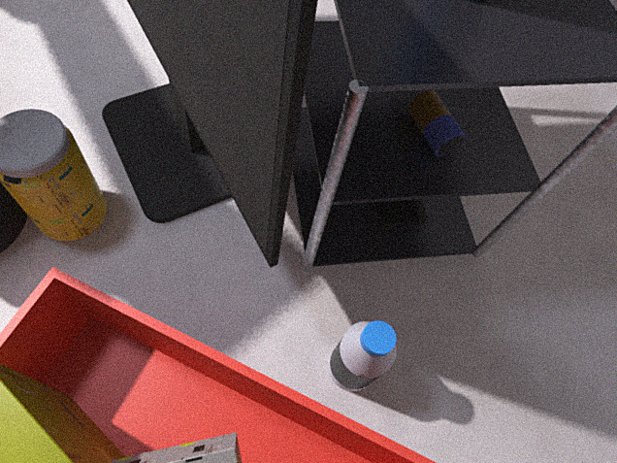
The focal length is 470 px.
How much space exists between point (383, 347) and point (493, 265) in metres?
0.272

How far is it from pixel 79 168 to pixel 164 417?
28.0 centimetres

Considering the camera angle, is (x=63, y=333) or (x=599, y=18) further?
(x=63, y=333)

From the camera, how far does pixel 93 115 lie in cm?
65.9

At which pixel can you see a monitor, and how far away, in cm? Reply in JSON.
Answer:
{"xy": [226, 97], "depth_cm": 33.9}

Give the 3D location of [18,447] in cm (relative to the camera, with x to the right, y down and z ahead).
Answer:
(-18.4, 13.8, 28.9)

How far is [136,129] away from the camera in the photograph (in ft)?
2.112

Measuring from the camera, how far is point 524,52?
13.87 inches

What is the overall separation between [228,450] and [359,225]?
1.099 feet

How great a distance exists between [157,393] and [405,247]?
13.59 inches

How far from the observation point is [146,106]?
66.5cm

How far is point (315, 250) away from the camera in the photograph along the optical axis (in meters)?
0.534

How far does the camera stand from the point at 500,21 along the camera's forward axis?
366 mm

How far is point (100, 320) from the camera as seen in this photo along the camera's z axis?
52.2 centimetres

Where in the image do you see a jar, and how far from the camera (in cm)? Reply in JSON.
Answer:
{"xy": [46, 173], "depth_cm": 45.3}

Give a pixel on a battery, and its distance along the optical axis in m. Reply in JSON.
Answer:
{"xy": [436, 123], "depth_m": 0.474}

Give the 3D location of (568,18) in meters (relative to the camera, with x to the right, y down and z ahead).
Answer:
(0.202, -0.166, 0.377)

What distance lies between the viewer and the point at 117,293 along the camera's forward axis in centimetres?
54.3
